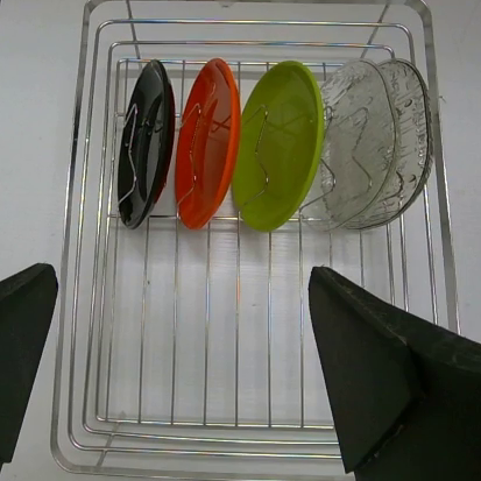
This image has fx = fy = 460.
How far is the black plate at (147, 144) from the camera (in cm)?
39.3
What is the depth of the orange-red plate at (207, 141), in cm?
38.5
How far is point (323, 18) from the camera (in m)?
0.520
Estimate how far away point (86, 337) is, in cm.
45.4
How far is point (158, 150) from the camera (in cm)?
36.0
